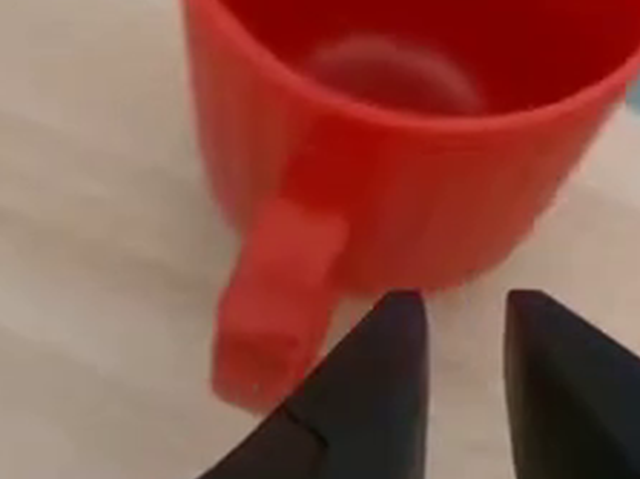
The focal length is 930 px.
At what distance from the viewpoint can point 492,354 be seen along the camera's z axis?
21.4 centimetres

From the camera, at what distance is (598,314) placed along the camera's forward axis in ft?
0.720

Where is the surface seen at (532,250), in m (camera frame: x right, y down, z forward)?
(0.052, 0.003, 0.224)

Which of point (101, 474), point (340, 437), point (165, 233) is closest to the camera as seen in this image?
point (340, 437)

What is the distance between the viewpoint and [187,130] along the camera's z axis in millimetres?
231

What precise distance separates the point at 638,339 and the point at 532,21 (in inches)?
3.12

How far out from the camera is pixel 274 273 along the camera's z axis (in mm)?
138

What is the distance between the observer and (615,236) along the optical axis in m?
0.227

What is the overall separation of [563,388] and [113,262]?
0.503 ft

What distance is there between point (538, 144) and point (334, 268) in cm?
3.7

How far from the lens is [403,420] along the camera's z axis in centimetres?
7.5

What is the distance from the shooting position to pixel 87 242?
8.59 inches

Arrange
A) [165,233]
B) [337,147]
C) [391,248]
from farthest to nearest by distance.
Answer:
1. [165,233]
2. [391,248]
3. [337,147]

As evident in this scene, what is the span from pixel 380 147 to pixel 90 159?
109 millimetres

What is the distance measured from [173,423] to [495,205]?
8.7 cm

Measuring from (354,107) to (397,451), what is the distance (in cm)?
7.1

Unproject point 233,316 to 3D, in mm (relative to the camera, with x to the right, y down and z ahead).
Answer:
(-12, 11, 136)

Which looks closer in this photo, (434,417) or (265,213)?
(265,213)

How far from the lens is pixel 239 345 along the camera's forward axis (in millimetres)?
138

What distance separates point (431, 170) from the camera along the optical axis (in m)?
0.143

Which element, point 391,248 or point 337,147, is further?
point 391,248

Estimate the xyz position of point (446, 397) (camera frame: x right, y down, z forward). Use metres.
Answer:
(0.029, 0.035, 0.209)

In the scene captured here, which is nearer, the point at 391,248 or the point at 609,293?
the point at 391,248
